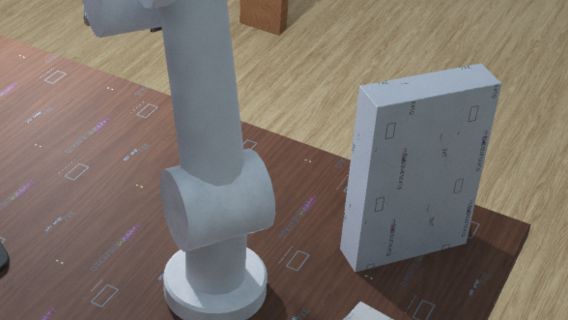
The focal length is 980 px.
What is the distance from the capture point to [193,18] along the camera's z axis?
1.15 m

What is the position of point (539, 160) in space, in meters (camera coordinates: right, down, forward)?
(0.736, 0.003, 2.802)

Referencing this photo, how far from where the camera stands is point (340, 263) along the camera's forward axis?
1.44m

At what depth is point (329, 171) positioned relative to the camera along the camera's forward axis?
1611mm

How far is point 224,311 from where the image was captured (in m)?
1.31

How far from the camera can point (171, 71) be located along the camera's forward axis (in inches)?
47.02

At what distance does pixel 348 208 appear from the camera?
1404mm

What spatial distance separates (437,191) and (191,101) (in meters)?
0.40

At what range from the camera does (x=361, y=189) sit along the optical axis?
134.6 cm

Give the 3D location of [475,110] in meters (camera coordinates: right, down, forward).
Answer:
(0.260, -0.067, 1.321)

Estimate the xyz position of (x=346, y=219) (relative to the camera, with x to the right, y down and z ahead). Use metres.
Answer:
(0.090, 0.087, 1.420)

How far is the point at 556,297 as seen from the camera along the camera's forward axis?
2372 mm

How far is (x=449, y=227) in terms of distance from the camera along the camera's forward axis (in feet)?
4.76
